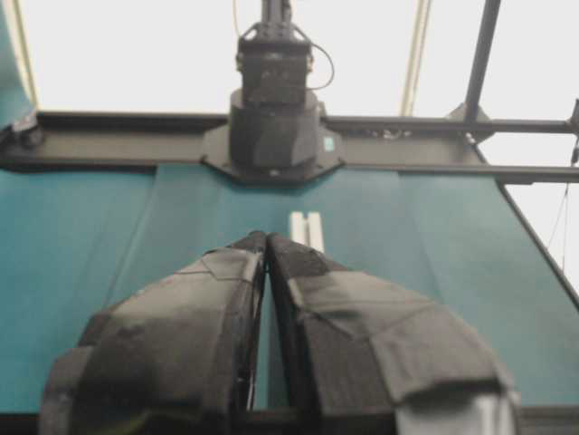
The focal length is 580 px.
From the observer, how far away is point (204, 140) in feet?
2.586

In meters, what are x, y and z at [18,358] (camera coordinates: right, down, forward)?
(-0.216, 0.120, 0.475)

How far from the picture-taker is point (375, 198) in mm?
701

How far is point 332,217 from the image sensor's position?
661 millimetres

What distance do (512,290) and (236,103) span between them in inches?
14.66

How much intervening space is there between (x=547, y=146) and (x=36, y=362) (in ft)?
2.561

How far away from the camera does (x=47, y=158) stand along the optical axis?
2.500 feet

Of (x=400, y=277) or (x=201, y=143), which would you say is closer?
(x=400, y=277)

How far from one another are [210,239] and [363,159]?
0.282 meters

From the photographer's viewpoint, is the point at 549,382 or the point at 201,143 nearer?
the point at 549,382

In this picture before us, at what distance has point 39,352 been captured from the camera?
48.1cm

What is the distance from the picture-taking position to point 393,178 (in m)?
0.747

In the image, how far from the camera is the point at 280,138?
0.698 meters

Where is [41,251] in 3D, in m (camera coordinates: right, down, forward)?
(-0.252, 0.040, 0.607)

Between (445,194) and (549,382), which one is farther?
(445,194)

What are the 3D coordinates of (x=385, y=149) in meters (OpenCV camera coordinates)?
(0.154, -0.093, 0.830)

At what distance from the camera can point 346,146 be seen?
32.84 inches

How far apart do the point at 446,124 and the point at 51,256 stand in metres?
0.597

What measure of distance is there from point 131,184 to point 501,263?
45.4 cm

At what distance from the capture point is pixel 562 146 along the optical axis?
0.887 m

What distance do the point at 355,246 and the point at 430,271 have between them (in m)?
0.082
